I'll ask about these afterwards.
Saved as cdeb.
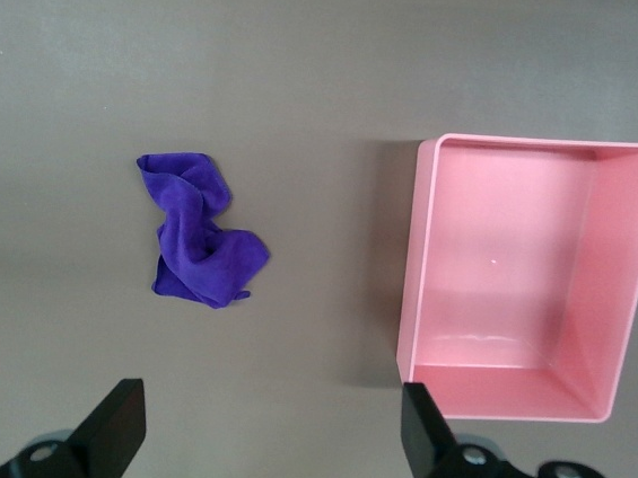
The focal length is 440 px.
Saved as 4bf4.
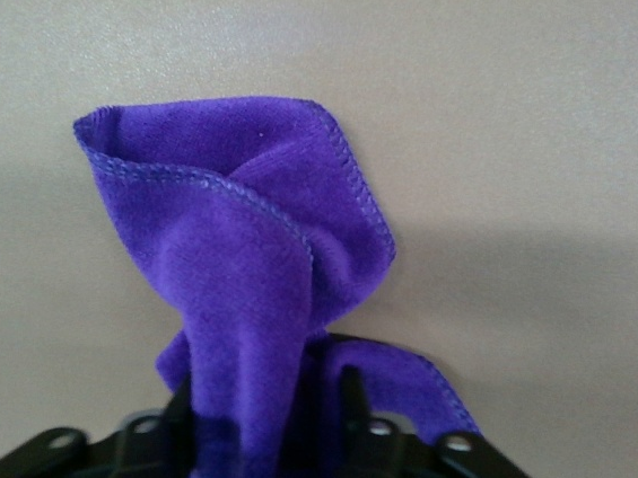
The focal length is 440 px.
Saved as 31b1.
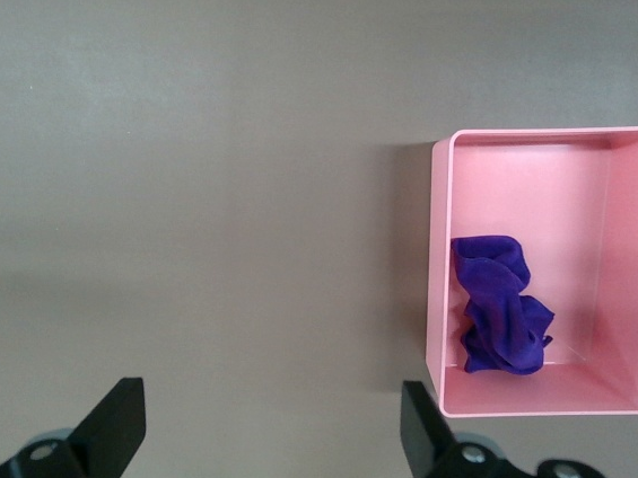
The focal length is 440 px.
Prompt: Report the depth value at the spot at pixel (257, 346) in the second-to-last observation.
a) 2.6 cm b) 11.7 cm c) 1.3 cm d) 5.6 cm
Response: b

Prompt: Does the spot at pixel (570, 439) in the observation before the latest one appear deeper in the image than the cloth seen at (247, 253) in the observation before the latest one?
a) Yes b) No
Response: a

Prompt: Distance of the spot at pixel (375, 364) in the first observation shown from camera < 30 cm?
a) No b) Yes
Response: a

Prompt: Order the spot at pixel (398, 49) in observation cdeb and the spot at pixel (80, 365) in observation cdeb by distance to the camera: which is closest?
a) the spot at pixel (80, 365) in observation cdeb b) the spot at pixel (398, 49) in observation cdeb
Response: b

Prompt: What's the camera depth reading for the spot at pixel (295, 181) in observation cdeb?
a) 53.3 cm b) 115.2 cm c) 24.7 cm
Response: a

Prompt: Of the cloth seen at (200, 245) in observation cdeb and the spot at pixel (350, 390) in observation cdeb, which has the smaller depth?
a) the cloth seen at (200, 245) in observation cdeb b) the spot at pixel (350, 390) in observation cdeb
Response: a

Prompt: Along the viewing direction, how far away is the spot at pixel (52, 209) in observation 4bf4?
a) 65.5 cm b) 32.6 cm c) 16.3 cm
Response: c

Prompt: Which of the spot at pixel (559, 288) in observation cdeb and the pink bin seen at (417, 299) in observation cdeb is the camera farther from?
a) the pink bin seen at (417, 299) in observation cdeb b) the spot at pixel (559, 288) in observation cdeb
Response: b

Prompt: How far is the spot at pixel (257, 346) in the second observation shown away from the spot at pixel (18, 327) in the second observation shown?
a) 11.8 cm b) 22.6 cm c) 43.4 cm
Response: a

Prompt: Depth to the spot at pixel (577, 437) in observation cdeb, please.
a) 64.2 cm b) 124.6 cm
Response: a

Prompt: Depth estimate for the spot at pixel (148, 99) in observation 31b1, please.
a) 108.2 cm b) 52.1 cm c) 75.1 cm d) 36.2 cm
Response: b

